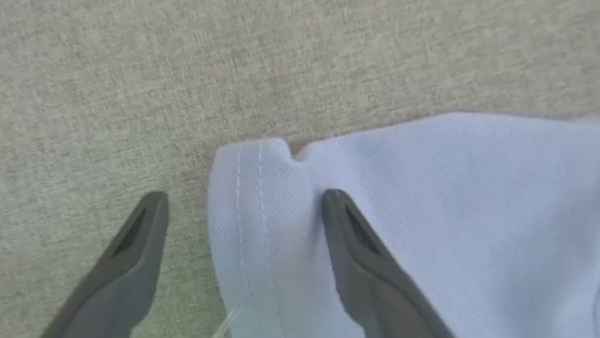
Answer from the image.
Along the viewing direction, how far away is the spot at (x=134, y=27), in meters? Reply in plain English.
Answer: Depth: 0.11 m.
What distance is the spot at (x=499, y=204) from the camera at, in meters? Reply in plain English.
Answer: 0.12 m from the camera.
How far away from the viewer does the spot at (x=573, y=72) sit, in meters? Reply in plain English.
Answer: 0.12 m or so.
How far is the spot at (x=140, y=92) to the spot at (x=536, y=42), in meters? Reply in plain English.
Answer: Best guess: 0.11 m.
